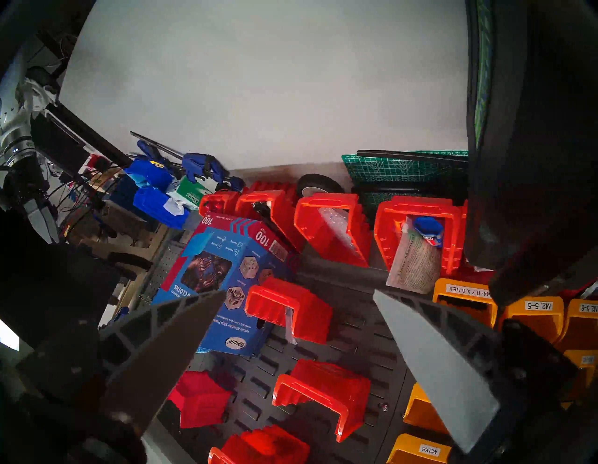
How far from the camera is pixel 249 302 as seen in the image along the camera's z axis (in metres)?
0.380

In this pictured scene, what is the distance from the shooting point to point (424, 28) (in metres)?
0.187

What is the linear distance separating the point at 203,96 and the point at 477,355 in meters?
0.501

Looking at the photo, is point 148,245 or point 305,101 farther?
point 148,245

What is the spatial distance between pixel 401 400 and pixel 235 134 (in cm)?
58.9

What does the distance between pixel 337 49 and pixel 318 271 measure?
41.8 cm

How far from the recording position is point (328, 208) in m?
0.388

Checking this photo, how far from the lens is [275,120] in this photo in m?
0.395

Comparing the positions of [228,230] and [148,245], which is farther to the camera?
[148,245]

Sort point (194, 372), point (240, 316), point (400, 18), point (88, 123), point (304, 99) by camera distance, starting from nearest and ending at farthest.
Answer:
point (400, 18) < point (304, 99) < point (240, 316) < point (194, 372) < point (88, 123)

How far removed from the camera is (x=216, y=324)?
36.6 centimetres

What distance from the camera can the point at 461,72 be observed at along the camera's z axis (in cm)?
21.1

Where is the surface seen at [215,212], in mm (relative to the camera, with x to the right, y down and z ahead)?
(-189, -46, 512)

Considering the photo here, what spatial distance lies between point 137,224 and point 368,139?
53.05 inches

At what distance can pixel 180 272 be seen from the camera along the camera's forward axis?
44.1cm

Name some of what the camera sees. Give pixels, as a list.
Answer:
- tool box [534, 146]

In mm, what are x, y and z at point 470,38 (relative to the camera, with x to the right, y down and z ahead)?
(169, -191, 166)

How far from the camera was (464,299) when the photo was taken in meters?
0.301
